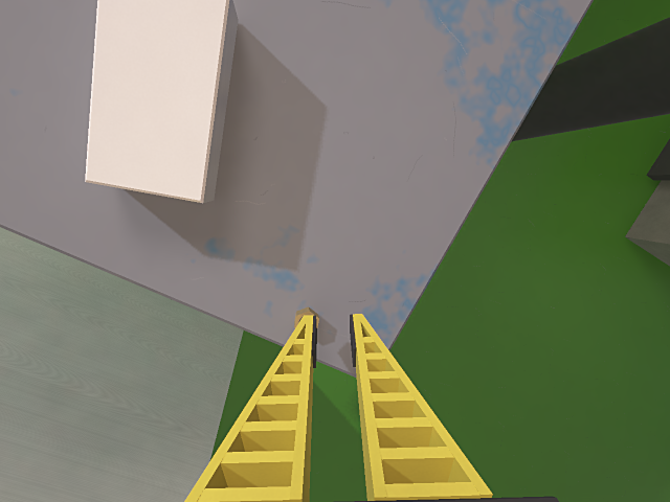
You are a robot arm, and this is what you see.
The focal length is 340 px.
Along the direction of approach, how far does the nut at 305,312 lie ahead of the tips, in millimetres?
6
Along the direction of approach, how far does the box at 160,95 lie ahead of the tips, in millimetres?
11
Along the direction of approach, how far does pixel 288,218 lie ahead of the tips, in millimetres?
22
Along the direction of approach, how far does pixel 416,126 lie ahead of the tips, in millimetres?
40
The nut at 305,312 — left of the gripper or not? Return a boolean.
True
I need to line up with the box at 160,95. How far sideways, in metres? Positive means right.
-0.053
